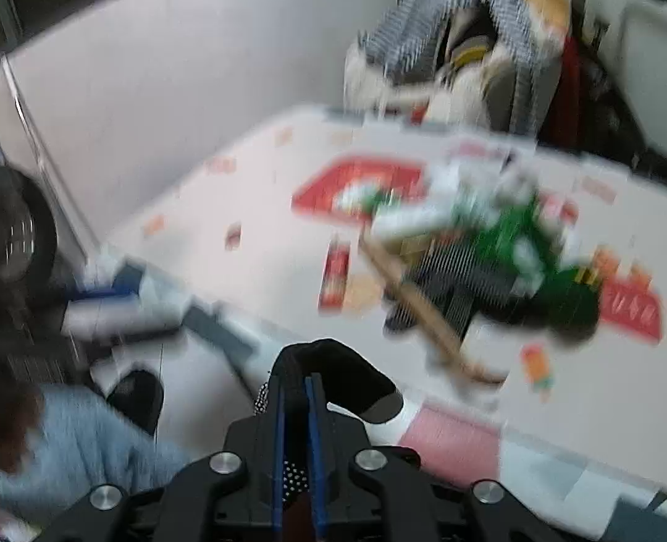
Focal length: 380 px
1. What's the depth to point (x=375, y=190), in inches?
It's roughly 19.4 inches from the lens.
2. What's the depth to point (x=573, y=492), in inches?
It's roughly 7.8 inches from the lens.
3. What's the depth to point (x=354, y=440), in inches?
It's roughly 3.5 inches from the lens.
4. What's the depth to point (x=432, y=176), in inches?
It's roughly 17.3 inches from the lens.
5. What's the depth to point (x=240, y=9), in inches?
It's roughly 38.5 inches from the lens.
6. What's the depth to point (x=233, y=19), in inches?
It's roughly 39.1 inches from the lens.
